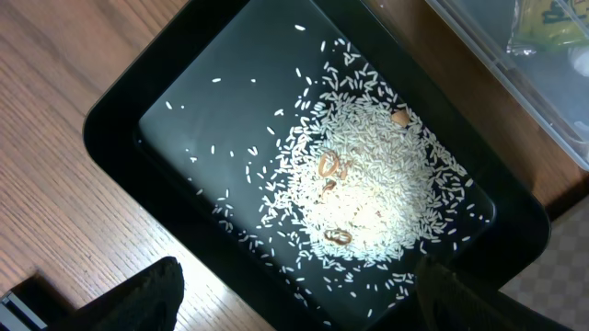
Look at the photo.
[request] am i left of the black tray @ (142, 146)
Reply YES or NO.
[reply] NO
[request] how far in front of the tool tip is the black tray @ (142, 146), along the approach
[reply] Still 0.138m.
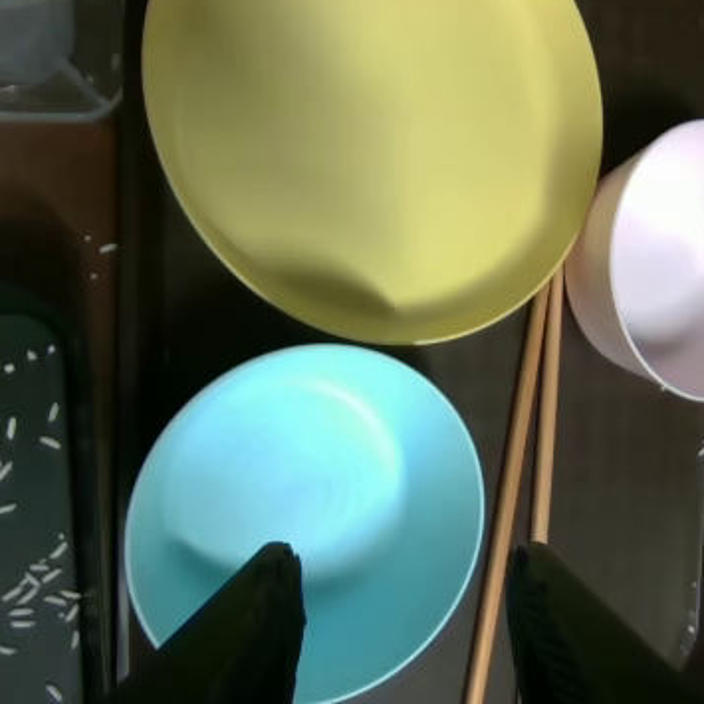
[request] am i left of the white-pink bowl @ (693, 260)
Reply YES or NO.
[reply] YES
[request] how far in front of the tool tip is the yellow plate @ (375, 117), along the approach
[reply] Still 0.201m.
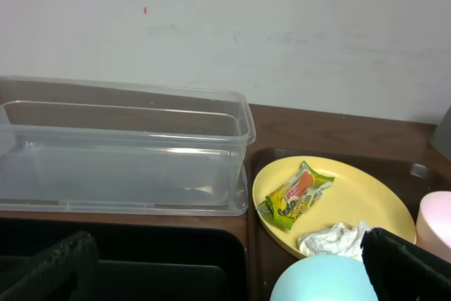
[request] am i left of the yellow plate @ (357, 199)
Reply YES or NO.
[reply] YES
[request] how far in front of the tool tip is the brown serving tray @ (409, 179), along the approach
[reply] Still 0.289m.
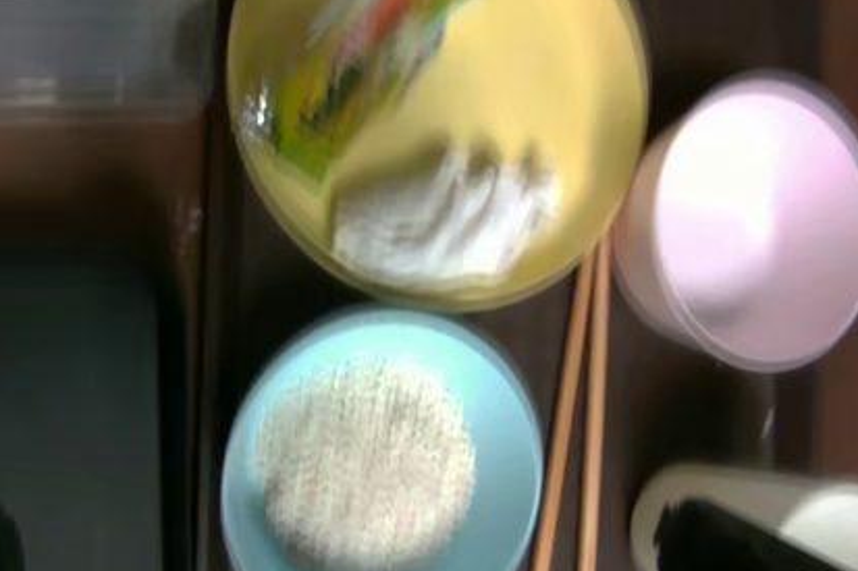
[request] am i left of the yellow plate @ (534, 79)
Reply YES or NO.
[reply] YES
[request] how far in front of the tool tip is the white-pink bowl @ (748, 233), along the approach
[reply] Still 0.241m.
